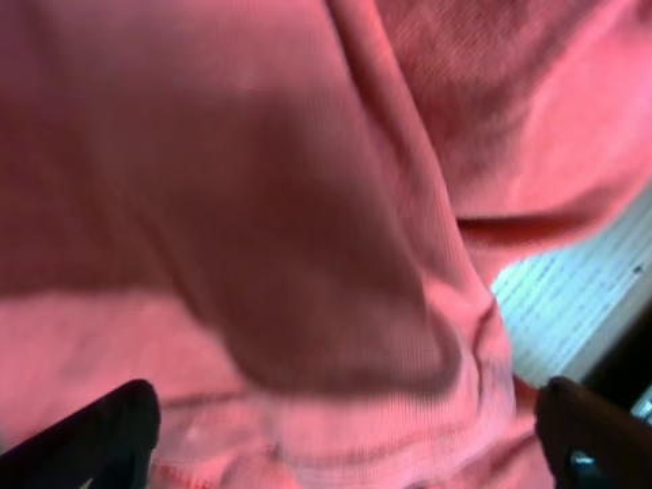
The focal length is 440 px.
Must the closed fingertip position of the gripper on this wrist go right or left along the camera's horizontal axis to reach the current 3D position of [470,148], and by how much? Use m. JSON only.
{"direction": "right", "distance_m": 0.042}

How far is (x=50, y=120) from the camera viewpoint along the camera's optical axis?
0.399ft

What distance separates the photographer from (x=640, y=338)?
0.203 metres

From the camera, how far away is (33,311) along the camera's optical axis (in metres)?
0.134

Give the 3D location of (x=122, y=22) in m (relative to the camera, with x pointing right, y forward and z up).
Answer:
(-0.053, 0.117, 0.058)

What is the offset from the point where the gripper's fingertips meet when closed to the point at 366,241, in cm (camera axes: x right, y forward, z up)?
(0.8, 3.7, 3.5)

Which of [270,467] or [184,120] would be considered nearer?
[184,120]

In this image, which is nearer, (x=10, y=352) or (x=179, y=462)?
(x=10, y=352)

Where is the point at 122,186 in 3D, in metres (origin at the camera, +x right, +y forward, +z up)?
(-0.058, 0.129, 0.017)

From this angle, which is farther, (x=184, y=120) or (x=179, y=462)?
(x=179, y=462)

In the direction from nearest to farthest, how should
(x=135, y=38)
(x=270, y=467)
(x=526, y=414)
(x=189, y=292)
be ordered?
1. (x=135, y=38)
2. (x=189, y=292)
3. (x=270, y=467)
4. (x=526, y=414)

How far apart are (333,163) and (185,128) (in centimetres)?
4.3

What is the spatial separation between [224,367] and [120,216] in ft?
0.192

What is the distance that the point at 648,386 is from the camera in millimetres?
208

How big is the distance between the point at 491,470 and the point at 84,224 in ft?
0.637

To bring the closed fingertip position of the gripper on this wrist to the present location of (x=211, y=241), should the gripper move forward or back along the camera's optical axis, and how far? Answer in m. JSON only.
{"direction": "forward", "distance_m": 0.040}

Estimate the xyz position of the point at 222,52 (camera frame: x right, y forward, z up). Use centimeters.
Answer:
(-2.8, 12.1, 5.2)

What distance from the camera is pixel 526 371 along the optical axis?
0.197m

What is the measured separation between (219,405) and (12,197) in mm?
89

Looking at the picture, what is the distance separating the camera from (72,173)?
127 millimetres

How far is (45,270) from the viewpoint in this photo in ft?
0.432

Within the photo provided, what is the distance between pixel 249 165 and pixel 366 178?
0.034 meters

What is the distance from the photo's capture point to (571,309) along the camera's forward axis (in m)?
0.191

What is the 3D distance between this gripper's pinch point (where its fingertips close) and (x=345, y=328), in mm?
41

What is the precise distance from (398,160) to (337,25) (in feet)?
0.138

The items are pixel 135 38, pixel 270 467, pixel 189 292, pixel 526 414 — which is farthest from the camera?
pixel 526 414

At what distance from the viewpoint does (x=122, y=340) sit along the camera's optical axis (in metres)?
0.143
